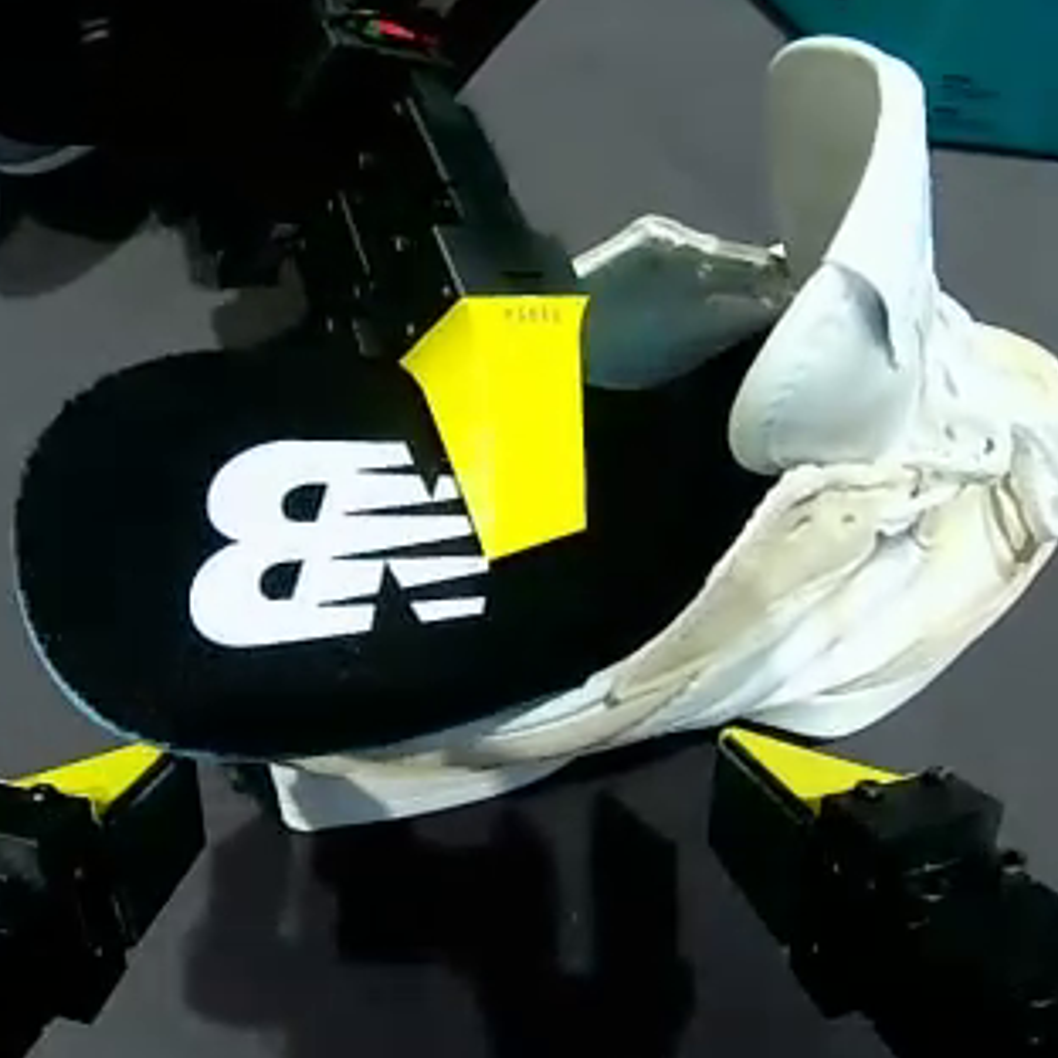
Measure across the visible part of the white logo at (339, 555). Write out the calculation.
Actual span ≈ 2.8 cm
Opposite edges: (339, 442), (339, 635)
Span in the image = 635 − 442 = 193 px
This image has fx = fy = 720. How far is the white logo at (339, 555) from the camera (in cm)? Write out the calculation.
Depth = focal length × actual span ÷ span in the image = 720 × 2.8 ÷ 193 = 10.4 cm
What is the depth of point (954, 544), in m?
0.148
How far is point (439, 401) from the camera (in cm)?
11.1
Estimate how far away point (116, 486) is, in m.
0.086
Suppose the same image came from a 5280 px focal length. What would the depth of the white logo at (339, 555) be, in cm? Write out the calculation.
Depth = focal length × actual span ÷ span in the image = 5280 × 2.8 ÷ 193 = 76.6 cm
